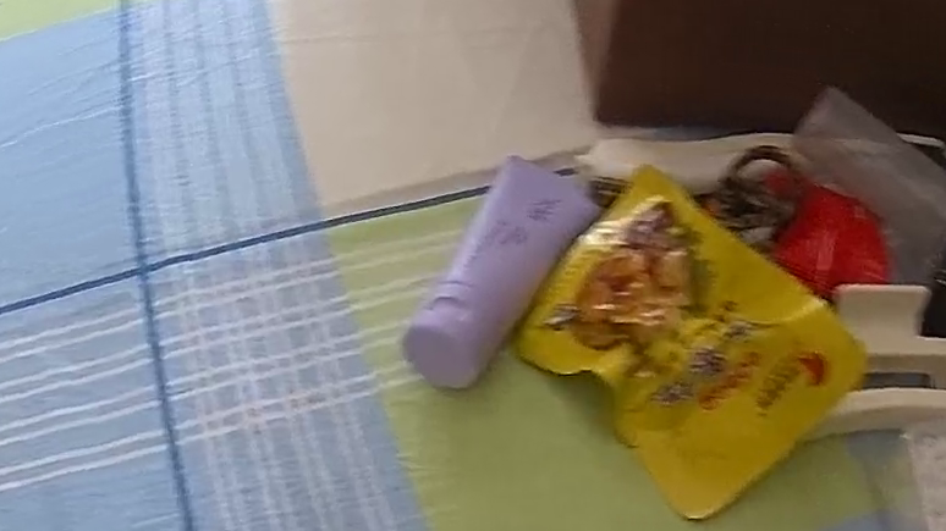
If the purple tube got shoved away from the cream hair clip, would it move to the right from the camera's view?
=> no
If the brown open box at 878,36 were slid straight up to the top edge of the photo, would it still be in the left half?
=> no
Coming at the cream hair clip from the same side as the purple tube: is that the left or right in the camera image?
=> left
